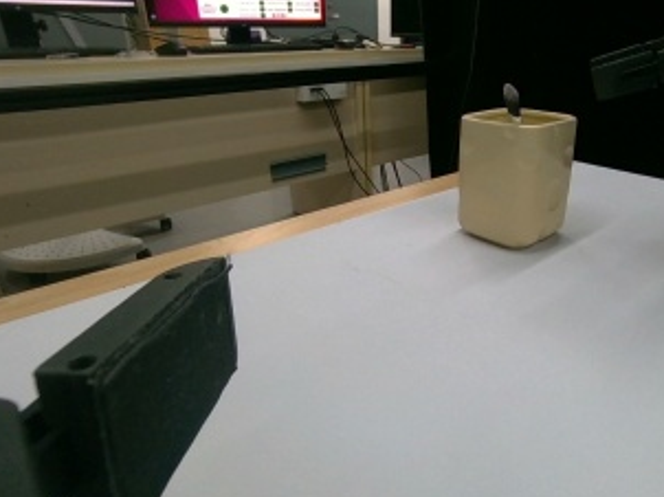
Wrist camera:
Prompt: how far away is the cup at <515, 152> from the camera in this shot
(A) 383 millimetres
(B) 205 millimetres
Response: A

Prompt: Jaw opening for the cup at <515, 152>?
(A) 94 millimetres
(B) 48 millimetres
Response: A

